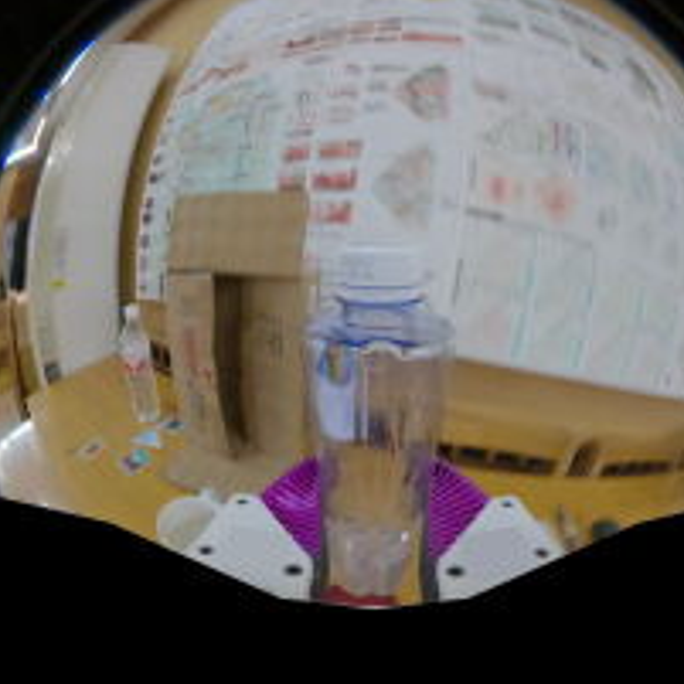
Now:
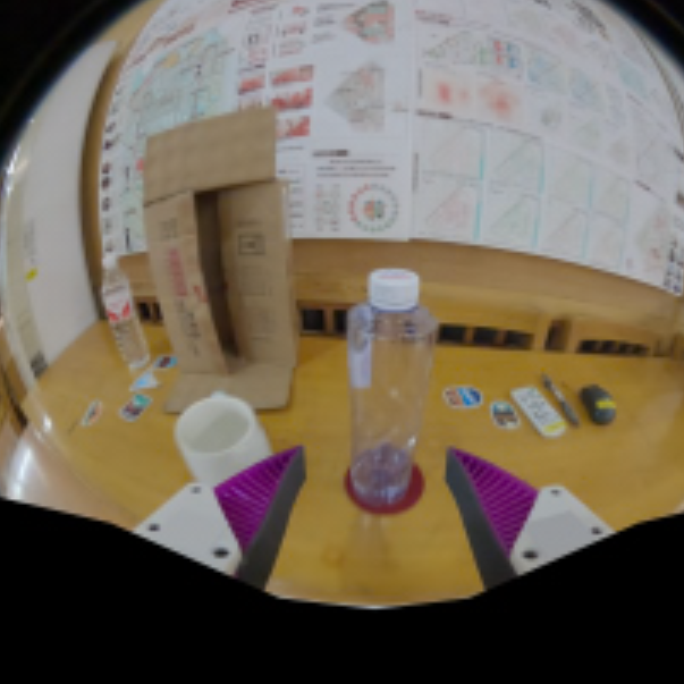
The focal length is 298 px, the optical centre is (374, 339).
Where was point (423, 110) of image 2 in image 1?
[473, 208]
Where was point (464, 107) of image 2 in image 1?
[517, 206]
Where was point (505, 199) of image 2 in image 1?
[549, 317]
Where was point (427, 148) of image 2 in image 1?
[472, 254]
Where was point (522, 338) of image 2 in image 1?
[545, 463]
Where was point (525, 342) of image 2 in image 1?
[548, 467]
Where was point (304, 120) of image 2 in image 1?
[347, 206]
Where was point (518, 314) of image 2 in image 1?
[546, 440]
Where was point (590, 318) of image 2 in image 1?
[619, 441]
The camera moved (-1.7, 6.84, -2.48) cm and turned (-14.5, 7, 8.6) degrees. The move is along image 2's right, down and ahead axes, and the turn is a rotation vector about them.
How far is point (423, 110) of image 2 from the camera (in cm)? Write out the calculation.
In image 1: (473, 208)
Lens distortion: too large to triangulate
Depth by eye ≈ 39.2 cm
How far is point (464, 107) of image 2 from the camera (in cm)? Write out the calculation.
In image 1: (517, 206)
Lens distortion: too large to triangulate
Depth by eye ≈ 38.0 cm
